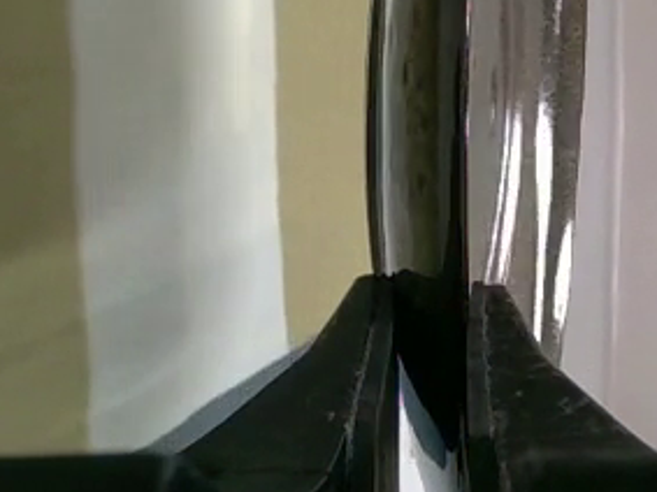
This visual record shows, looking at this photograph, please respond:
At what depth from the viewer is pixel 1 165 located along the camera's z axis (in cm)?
24.7

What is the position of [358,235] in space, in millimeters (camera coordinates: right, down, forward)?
(17, -6, 507)

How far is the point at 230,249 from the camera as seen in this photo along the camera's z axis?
1.214ft

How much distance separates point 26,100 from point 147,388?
11.1 cm

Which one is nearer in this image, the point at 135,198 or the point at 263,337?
the point at 135,198

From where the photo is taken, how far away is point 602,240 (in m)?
0.870

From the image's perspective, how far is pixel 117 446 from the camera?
30.8 centimetres

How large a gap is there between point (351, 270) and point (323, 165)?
7.1cm

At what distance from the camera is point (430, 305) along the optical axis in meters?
0.126

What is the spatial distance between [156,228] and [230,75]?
0.244 feet

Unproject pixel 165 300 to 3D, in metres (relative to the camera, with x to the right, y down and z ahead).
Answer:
(-0.054, 0.018, 0.327)

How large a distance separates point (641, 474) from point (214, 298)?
33.4cm

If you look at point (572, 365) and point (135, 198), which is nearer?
point (135, 198)

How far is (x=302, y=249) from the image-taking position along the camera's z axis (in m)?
0.435

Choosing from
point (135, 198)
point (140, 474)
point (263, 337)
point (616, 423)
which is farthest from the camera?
point (263, 337)

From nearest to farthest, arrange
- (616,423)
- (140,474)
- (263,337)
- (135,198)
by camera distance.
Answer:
(140,474) → (616,423) → (135,198) → (263,337)

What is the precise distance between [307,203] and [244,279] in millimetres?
68

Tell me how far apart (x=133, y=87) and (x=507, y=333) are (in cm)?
21.2

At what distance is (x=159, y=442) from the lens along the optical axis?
331 mm

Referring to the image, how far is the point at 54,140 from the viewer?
0.266m

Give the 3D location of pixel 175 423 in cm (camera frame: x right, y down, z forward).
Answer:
(-5.3, 6.3, 34.1)

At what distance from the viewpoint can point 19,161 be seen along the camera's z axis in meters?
0.253
